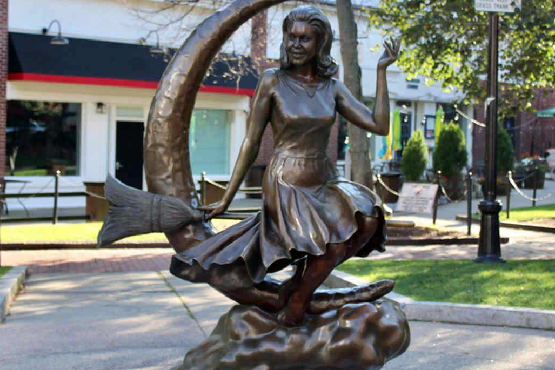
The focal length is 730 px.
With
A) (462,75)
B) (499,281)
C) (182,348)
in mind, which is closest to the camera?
(182,348)

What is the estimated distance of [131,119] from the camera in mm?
19825

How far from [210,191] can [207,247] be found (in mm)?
12758

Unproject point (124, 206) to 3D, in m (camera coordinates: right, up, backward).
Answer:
(-0.88, -0.12, -4.16)

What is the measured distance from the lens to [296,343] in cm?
403

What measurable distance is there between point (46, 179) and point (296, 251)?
52.3 ft

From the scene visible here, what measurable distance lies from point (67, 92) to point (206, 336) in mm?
13321

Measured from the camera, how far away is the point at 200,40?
4.36 meters

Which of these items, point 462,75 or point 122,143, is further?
point 122,143

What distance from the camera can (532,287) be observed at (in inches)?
312

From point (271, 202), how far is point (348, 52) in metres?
10.1

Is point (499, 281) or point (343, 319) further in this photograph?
point (499, 281)

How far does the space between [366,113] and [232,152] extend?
691 inches

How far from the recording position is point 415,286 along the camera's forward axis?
8.10 m

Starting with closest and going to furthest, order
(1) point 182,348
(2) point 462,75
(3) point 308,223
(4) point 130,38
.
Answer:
(3) point 308,223
(1) point 182,348
(2) point 462,75
(4) point 130,38

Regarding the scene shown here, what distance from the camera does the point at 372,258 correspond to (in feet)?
35.9

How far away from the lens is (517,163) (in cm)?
2869

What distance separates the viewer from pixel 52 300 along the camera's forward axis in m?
8.05

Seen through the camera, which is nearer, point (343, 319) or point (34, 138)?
point (343, 319)

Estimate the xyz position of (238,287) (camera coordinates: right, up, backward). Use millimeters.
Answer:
(-219, -567, -4048)

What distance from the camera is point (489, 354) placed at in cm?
595

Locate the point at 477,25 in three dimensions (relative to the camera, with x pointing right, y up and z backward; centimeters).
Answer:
(380, 304, -1395)

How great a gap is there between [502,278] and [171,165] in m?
5.35
